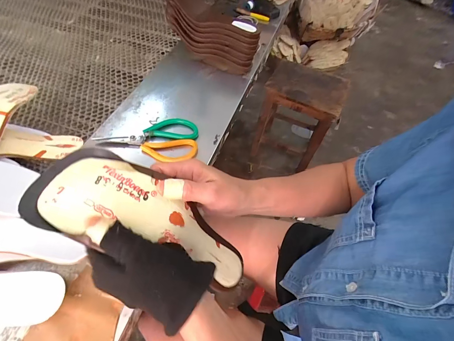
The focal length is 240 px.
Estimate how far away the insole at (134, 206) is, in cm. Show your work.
Endpoints: (22, 195), (243, 271)
Physical span: about 24.4 cm
Span in the image = sqrt((243 - 22)^2 + (271 - 195)^2) = 234 px
Depth = focal length * physical span / span in the image = 240 * 24.4 / 234 = 25.0 cm
